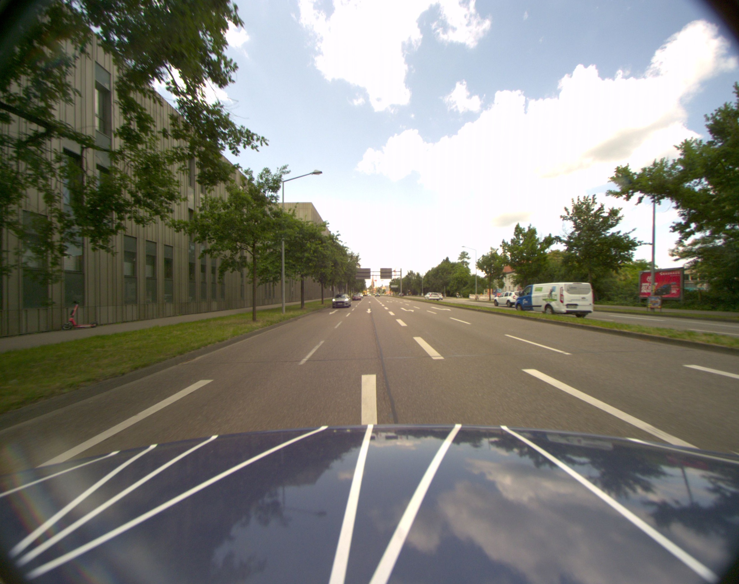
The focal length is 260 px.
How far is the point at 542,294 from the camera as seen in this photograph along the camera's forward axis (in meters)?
15.5

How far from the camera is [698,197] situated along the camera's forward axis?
1378 centimetres

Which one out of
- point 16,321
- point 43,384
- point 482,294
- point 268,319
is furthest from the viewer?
point 482,294

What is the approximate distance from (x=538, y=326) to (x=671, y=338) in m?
4.14

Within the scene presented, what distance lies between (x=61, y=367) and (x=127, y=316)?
957cm

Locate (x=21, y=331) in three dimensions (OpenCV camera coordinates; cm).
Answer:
(-1280, 135, 951)

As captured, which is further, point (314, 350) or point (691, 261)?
point (691, 261)

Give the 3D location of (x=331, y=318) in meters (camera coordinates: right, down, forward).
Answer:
(-2.65, 1.57, 17.53)

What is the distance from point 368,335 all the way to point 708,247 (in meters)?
27.1

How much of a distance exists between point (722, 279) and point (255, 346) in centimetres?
3502

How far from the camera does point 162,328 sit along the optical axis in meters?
11.7

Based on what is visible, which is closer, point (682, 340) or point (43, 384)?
point (43, 384)

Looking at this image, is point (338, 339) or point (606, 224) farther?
point (606, 224)

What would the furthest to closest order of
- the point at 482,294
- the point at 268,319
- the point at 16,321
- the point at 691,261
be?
the point at 482,294 > the point at 691,261 > the point at 268,319 > the point at 16,321

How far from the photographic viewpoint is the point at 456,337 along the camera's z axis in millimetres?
8887

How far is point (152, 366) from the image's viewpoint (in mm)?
5775

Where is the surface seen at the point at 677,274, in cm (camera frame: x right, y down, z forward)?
(2713, -180, 2300)

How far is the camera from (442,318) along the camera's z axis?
48.8ft

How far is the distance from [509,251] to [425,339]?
29.6 m

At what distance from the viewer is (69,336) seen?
33.1 ft

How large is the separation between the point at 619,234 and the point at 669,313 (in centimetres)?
687

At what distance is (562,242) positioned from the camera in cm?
2432

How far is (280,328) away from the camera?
510 inches
